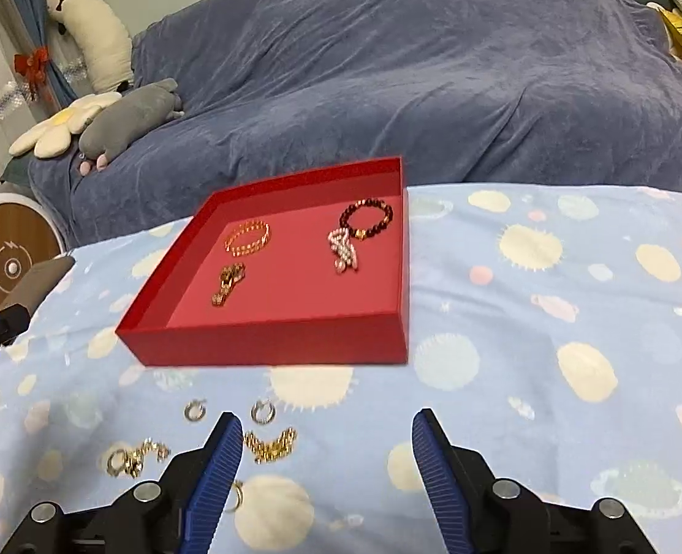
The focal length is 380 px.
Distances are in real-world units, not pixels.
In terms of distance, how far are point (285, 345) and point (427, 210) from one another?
0.745ft

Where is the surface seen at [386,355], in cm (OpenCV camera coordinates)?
(3.0, 5.2, 24.7)

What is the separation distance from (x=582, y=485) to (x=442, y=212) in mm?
296

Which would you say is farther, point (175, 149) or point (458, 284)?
point (175, 149)

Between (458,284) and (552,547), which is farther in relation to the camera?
(458,284)

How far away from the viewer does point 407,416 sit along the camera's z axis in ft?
0.73

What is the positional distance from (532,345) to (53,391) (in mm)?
457

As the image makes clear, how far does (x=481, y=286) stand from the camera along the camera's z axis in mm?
291

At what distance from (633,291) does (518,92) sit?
0.67 meters

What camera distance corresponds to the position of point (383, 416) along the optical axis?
22.6cm

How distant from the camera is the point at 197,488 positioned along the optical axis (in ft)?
0.24

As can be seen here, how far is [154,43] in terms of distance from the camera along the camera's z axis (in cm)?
129.6

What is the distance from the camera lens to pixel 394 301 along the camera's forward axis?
11.73 inches

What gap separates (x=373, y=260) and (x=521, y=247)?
138mm

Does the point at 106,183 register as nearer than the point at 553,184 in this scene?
No

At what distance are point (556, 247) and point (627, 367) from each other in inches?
5.48

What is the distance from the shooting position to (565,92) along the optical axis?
68.9 centimetres

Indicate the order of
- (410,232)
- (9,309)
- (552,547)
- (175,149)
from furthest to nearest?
(175,149) > (410,232) > (9,309) > (552,547)

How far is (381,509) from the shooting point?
0.18 m

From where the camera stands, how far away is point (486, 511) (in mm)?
66

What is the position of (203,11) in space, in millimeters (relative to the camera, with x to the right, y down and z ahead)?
(-545, -1130, 1209)

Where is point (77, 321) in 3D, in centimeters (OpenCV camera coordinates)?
(-33.6, 4.8, 39.5)

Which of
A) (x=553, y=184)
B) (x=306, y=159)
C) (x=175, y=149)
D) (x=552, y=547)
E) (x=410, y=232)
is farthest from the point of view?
(x=175, y=149)
